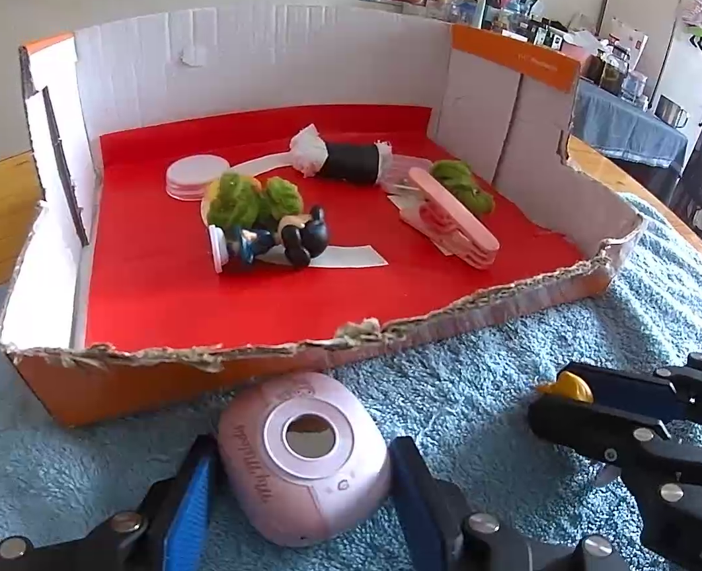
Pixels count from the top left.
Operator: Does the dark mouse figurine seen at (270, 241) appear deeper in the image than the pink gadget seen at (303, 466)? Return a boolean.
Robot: true
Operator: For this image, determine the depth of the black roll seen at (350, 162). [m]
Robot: Its depth is about 0.243 m.
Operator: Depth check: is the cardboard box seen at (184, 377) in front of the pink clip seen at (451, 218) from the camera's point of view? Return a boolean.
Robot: true
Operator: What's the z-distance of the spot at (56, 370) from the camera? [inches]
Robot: Maybe 3.4 in.
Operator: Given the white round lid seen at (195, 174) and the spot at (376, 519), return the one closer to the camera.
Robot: The spot at (376, 519) is closer.
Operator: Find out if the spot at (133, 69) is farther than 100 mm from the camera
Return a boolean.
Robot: true
